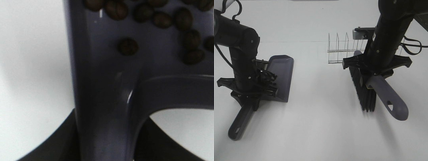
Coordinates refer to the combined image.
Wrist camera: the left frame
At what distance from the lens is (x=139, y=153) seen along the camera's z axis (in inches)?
4.03

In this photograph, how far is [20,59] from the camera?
0.12 m

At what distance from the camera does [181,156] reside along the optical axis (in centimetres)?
7.2

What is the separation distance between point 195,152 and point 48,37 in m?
0.13

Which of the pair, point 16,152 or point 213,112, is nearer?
point 213,112

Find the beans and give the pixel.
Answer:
[162,20]

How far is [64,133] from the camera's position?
8.9cm

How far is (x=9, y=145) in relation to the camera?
172 millimetres

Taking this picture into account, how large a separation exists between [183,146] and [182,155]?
0.264 ft

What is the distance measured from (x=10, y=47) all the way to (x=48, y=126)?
6.6 cm

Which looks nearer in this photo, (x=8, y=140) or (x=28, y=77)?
(x=28, y=77)

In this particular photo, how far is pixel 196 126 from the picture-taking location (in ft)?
0.44

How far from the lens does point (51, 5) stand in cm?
10.1

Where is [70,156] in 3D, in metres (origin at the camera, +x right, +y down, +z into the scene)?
(-0.015, 0.031, 0.084)

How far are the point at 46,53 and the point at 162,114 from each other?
0.274 feet

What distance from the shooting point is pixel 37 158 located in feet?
0.23

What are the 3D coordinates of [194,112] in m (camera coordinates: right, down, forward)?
(0.055, 0.020, 0.127)
